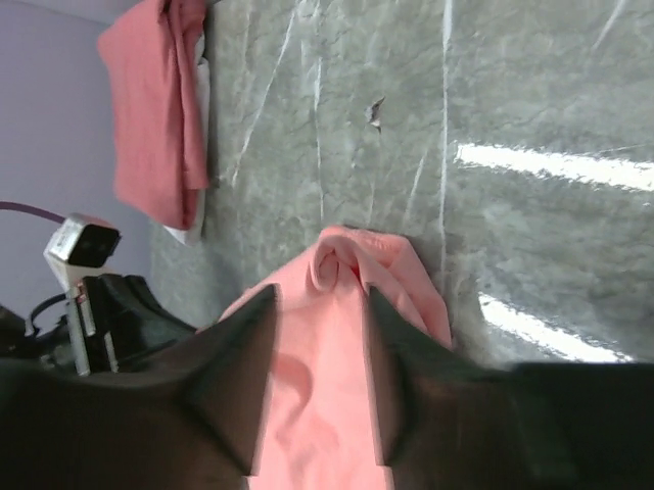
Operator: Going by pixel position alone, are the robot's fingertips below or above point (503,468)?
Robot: above
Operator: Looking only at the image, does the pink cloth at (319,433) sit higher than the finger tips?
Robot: no
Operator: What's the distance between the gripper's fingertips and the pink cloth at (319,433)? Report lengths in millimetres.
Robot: 111 mm
